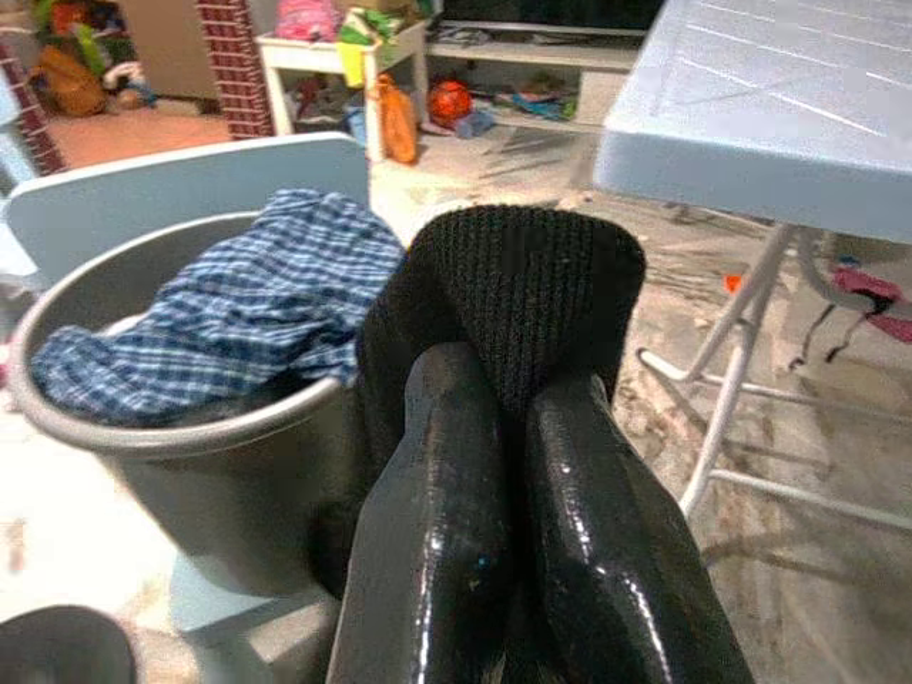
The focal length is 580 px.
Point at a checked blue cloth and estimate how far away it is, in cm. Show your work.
Position in the image: (274, 299)
Opposite edges: (101, 421), (394, 237)
Size in the image = √((394 − 101)² + (421 − 237)²) = 346 px
Physical size ≈ 26.4 cm
Distance from the camera = focal length × physical size ÷ size in the image = 580 × 26.4 ÷ 346 = 44.3 cm
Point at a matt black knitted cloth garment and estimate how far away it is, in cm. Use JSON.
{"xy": [536, 285], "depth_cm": 8.1}
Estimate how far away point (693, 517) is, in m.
0.960
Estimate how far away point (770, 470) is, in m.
1.051
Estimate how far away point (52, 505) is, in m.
0.999
